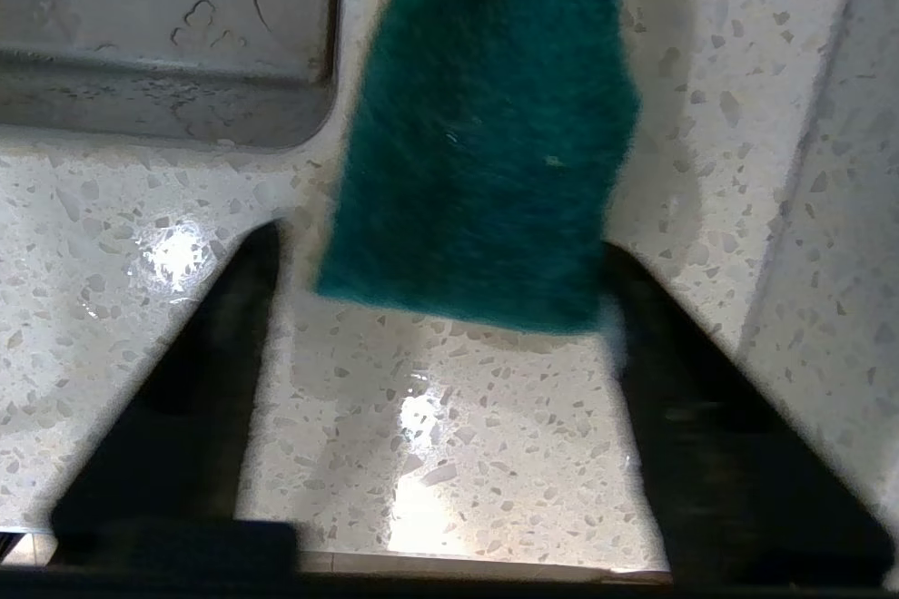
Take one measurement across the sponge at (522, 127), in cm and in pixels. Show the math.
Actual span ≈ 5.0 cm
Opposite edges: (358, 98), (628, 146)
Span in the image = √((628 − 358)² + (146 − 98)²) = 274 px
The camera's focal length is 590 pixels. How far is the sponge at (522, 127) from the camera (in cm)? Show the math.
Distance from the camera = focal length × actual span / span in the image = 590 × 5.0 / 274 = 10.8 cm
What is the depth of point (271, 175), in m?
0.13
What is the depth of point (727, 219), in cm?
12.9
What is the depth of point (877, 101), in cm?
10.8
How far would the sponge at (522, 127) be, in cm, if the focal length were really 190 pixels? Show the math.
Distance from the camera = focal length × actual span / span in the image = 190 × 5.0 / 274 = 3.5 cm
